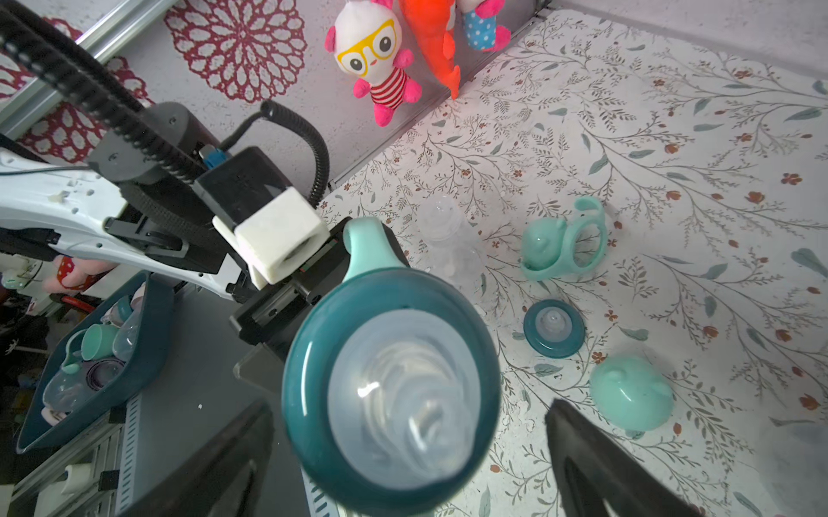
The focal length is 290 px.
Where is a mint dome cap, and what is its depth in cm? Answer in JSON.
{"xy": [631, 391], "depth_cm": 27.3}
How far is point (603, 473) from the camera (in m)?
0.068
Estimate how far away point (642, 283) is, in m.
0.350
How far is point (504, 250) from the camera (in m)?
0.436
